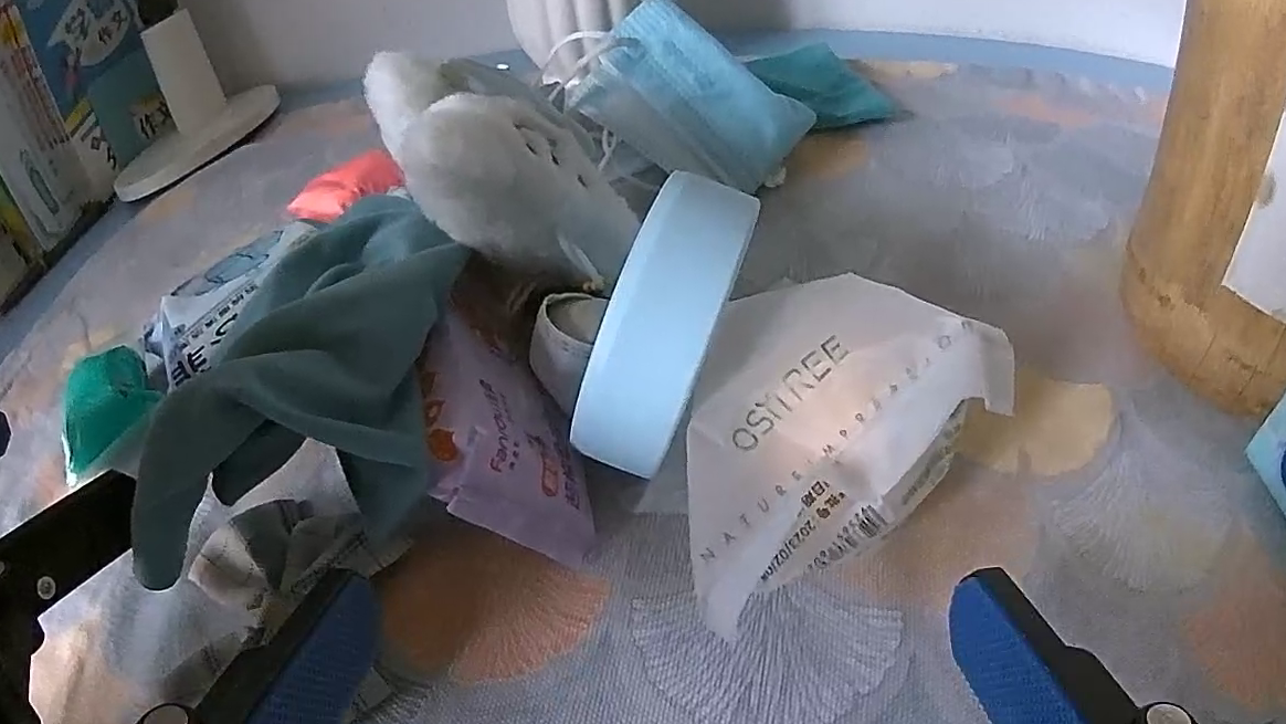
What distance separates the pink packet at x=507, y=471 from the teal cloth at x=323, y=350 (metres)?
0.046 m.

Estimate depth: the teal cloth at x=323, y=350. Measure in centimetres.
12.9 cm.

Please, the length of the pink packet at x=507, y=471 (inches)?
2.1 in.

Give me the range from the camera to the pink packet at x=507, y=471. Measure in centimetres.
13.6 cm.

